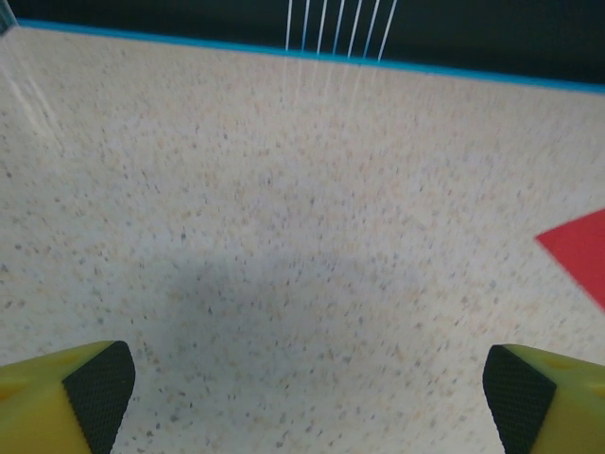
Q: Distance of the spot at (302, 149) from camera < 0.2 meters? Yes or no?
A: No.
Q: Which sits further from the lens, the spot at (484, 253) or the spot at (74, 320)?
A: spot at (484, 253)
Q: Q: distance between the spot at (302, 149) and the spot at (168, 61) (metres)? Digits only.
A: 0.182
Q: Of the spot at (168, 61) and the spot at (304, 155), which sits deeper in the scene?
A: spot at (168, 61)
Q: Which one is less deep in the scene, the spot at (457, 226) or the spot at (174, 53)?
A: spot at (457, 226)
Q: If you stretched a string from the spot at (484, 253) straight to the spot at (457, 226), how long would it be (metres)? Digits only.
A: 0.027
